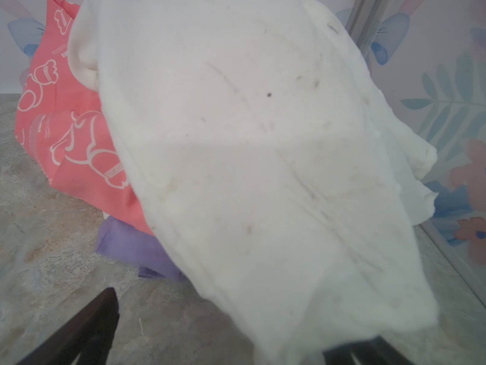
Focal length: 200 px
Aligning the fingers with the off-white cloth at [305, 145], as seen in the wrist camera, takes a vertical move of sixty-eight millimetres up.
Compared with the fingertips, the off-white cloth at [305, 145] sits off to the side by thirty millimetres right.
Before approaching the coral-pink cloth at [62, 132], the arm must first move one hundred thirty-two millimetres left and forty-four millimetres up.
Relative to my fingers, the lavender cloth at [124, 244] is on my left.
